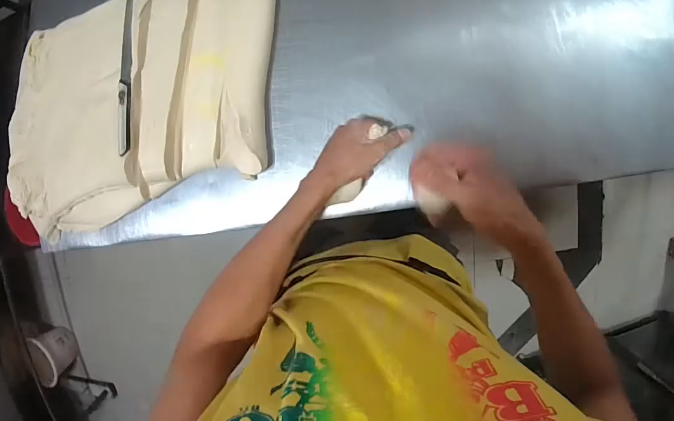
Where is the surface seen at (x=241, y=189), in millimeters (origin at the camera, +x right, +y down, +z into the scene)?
(-147, -32, 586)

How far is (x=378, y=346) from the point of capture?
282 millimetres

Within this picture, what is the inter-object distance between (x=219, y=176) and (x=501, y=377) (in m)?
0.487

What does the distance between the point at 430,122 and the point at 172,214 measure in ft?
1.415

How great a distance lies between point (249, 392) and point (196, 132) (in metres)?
0.412

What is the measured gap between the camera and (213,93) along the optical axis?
21.29 inches

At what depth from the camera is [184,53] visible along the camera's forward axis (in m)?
0.533

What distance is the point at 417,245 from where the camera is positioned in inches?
21.73

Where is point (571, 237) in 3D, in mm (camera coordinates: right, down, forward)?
(992, 120, 1435)

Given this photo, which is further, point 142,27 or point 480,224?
point 142,27

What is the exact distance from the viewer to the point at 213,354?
32.9 cm

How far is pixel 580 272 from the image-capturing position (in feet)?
4.716

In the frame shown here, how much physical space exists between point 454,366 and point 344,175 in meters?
0.269

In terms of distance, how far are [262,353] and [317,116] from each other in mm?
375

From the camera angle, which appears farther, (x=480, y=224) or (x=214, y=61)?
(x=214, y=61)

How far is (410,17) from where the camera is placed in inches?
21.92

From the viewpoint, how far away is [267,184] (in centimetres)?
58.5

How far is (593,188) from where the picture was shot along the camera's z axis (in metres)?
1.401

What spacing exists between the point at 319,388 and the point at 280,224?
0.749 ft

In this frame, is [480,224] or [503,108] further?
[503,108]

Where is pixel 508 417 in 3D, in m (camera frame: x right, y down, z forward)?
(0.100, 0.124, 0.191)
